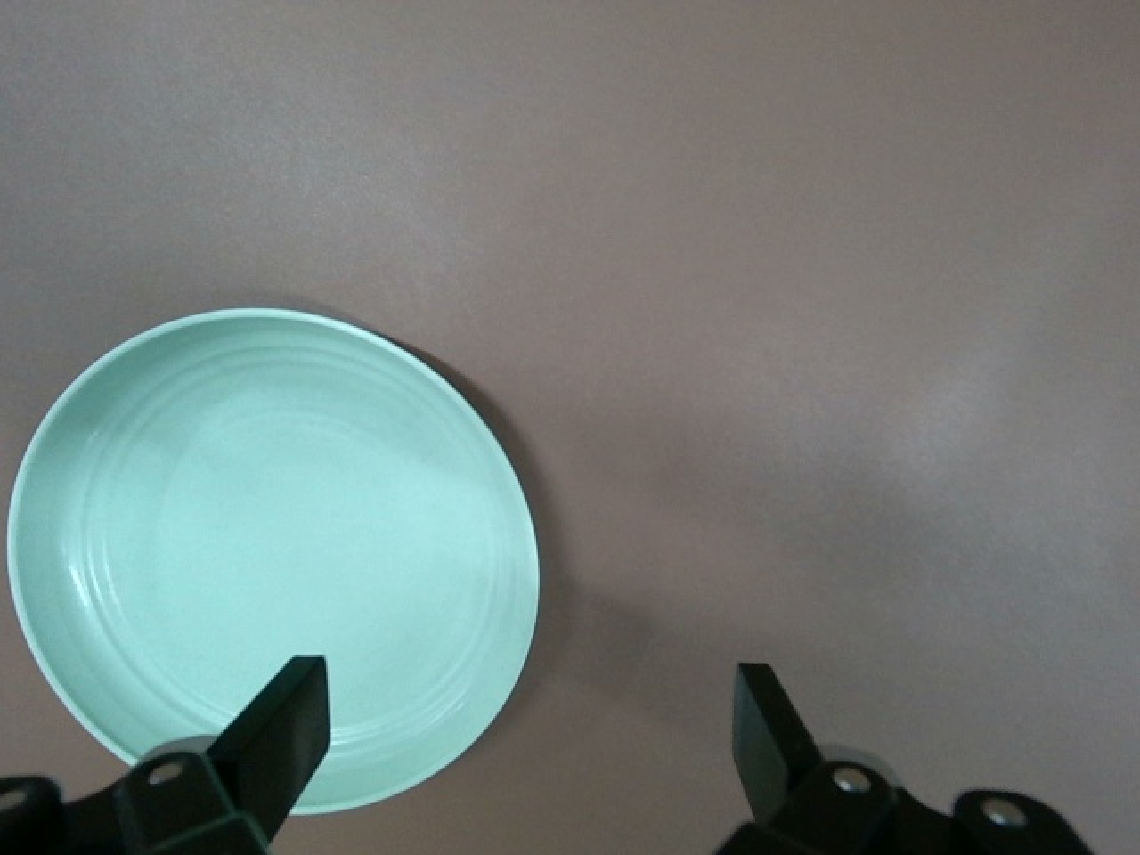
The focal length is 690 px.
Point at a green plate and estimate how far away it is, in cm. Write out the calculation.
Pixel: (268, 553)
Endpoints: (16, 476), (533, 632)
Span in the image = sqrt((533 - 16)^2 + (632 - 476)^2) = 540 px
Actual span: about 19.9 cm
Distance = focal length * actual span / span in the image = 690 * 19.9 / 540 = 25.4 cm
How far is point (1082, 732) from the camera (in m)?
0.31
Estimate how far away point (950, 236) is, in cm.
27.0
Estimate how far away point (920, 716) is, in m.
0.30
